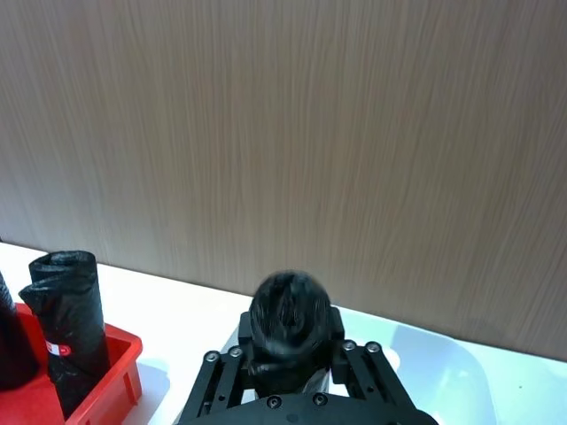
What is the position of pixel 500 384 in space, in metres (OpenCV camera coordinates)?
(0.237, 0.187, 0.376)

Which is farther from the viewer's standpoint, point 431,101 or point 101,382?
point 431,101

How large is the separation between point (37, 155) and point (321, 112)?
0.399 meters

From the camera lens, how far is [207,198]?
435 mm

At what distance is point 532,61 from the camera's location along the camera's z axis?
0.280 metres

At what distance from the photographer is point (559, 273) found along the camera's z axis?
0.352 meters

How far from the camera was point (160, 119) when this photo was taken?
0.401 meters

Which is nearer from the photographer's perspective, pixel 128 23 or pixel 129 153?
pixel 128 23

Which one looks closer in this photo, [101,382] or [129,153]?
[101,382]

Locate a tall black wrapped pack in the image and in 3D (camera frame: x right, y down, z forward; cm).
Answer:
(288, 310), at (0.3, 3.9, 14.1)

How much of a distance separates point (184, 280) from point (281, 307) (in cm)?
40.3

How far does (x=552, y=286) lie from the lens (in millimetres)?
360

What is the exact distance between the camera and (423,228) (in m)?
0.373

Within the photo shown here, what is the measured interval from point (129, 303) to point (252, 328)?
39.6 centimetres

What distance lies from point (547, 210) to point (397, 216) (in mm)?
137

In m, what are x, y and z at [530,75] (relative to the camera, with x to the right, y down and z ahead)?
(0.204, -0.113, 0.284)

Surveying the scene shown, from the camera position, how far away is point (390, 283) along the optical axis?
0.418 m

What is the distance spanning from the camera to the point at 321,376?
0.457ft
